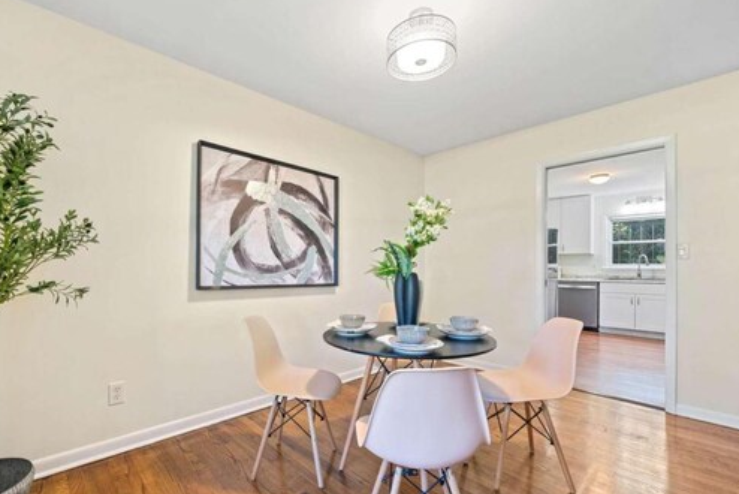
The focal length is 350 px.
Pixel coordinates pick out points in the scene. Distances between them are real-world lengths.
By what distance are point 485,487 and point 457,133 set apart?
3130 millimetres

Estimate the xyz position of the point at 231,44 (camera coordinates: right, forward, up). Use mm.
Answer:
(-881, 2107, 1261)

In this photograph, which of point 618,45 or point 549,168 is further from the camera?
point 549,168

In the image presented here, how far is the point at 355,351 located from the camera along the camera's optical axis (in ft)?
5.07

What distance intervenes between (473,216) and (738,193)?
1.93 meters

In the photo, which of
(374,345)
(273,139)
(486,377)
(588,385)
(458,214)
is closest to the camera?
(374,345)

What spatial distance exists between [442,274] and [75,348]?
3560 millimetres

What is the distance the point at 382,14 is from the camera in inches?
76.2

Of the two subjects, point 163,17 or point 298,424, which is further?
point 298,424

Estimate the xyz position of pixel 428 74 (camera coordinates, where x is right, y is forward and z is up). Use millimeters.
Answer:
(295, 1950, 929)

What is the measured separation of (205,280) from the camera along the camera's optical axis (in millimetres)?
2305

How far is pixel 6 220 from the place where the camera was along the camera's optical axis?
118 centimetres

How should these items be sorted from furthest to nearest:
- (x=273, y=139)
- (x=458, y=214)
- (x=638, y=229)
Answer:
(x=638, y=229) > (x=458, y=214) > (x=273, y=139)

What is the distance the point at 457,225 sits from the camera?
13.8 ft

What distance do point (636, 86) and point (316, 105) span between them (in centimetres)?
247

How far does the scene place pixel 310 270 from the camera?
3.01m

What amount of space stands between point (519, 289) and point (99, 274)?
3.60m

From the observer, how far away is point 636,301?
591 centimetres

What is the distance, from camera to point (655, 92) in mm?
3049

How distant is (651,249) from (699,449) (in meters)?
5.07

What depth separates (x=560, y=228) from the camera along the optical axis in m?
7.01

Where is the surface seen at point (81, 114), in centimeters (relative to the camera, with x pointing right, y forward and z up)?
(-163, 179, 74)

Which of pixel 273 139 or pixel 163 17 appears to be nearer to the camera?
pixel 163 17
